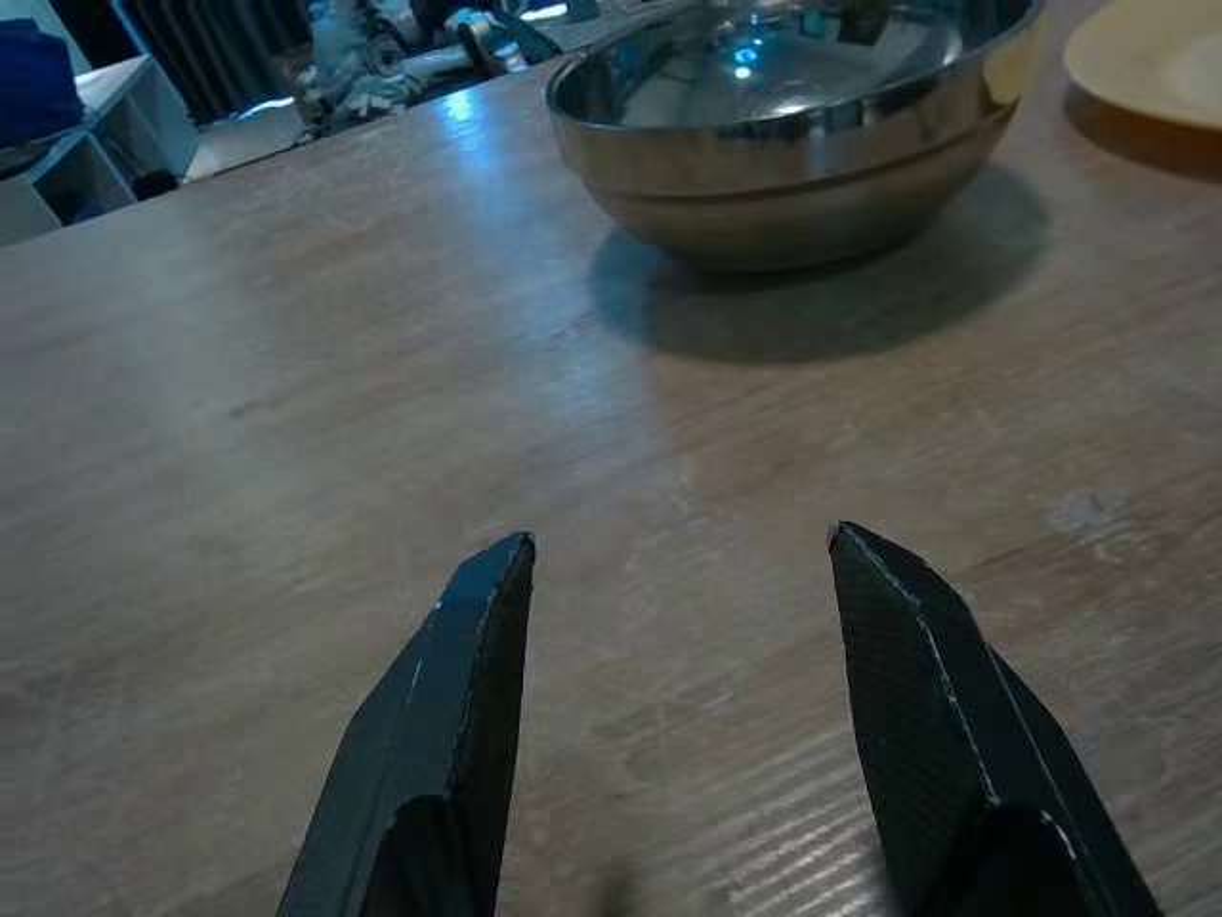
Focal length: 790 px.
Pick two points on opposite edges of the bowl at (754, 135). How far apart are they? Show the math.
Physical size ≈ 13.6 cm
Endpoints: (556, 135), (1001, 135)
Apparent size = 1001 − 556 = 445 px
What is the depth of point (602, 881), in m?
0.138
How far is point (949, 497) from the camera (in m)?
0.184
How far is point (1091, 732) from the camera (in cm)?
13.8
